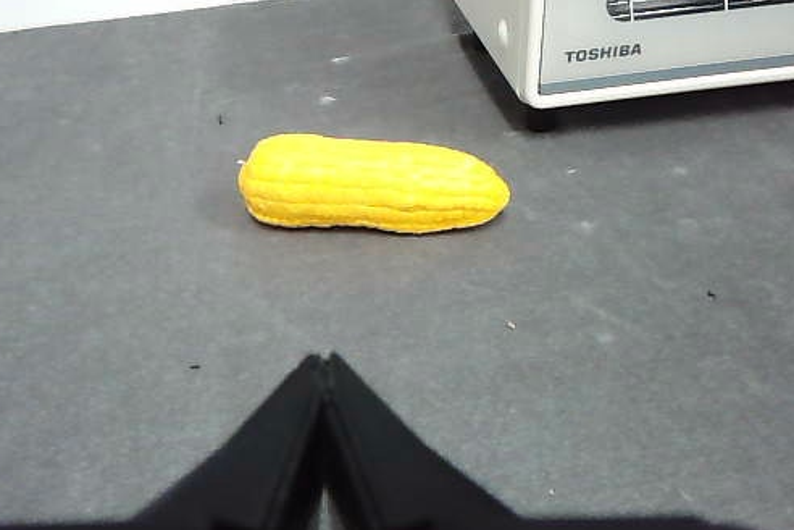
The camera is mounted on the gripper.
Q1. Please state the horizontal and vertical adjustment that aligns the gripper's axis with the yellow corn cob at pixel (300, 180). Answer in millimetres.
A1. Left 11 millimetres, down 32 millimetres

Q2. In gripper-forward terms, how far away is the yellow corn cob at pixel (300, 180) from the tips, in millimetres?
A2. 243 millimetres

